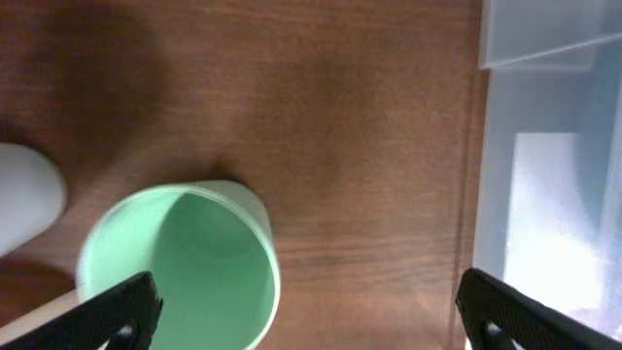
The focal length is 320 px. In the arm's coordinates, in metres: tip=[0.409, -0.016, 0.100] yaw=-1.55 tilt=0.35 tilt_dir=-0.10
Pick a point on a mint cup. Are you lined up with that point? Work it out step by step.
Mint cup: pixel (185, 231)
Spot straight below the gripper: (302, 209)
Offset right in the picture: about -0.075 m
Offset up in the picture: about -0.013 m
Picture right, in the arm's axes = (cos(yaw), sin(yaw)) = (cos(-1.55), sin(-1.55)) = (0.021, -1.000)
Picture up, in the arm's axes = (-sin(yaw), cos(yaw)) = (1.000, 0.021)
Move = offset right * picture right + offset up * picture up = -0.075 * (0.021, -1.000) + (-0.013) * (1.000, 0.021) = (-0.015, 0.075) m
New position = tip + move = (0.409, -0.016) + (-0.015, 0.075) = (0.394, 0.059) m
Length of the move = sqrt((-0.015)^2 + 0.075^2) = 0.076 m
Lined up (within 0.02 m)? 0.076 >= 0.02, so no
